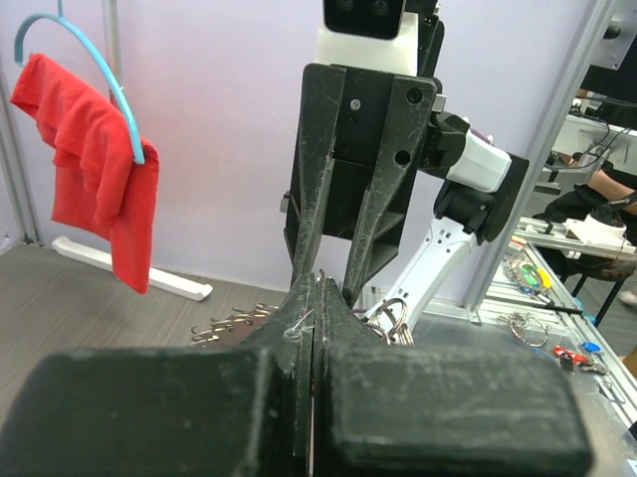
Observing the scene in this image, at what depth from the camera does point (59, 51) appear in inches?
27.18

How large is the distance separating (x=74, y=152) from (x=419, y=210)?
603 millimetres

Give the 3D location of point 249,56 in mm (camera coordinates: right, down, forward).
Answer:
(-120, -318, 669)

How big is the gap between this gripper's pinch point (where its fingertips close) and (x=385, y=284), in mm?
757

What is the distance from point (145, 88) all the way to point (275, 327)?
0.753 m

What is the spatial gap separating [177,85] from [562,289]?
103.1 centimetres

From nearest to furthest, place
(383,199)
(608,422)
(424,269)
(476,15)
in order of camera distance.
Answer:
(383,199)
(424,269)
(476,15)
(608,422)

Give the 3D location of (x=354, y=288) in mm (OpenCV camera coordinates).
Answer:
(16, 22, 174)

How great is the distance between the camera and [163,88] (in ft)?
2.328

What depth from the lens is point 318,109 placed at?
201 mm

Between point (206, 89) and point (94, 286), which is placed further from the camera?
point (94, 286)

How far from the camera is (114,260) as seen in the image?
60.9 cm

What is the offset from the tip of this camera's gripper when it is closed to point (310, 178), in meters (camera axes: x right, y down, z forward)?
(-0.002, -0.048, 0.045)

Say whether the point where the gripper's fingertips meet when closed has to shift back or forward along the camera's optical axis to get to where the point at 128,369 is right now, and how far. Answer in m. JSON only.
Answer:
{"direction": "back", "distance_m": 0.115}

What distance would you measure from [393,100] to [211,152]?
62.7 centimetres

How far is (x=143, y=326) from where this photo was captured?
2.265 ft

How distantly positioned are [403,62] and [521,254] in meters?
1.077

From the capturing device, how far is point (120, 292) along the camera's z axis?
758mm

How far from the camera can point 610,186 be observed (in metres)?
1.237

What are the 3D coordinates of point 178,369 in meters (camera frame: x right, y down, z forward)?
(-0.012, 0.011, 0.034)

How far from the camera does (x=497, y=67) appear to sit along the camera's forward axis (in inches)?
25.31

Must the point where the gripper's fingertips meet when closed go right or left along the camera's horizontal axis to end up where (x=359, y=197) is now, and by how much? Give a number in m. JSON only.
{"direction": "right", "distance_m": 0.026}

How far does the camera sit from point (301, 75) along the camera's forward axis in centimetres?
67.8

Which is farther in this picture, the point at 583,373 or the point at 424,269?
the point at 583,373

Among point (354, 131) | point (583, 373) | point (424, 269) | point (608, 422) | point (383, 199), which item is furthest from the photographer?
point (583, 373)

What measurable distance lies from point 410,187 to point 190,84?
612mm

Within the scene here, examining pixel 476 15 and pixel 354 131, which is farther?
pixel 476 15
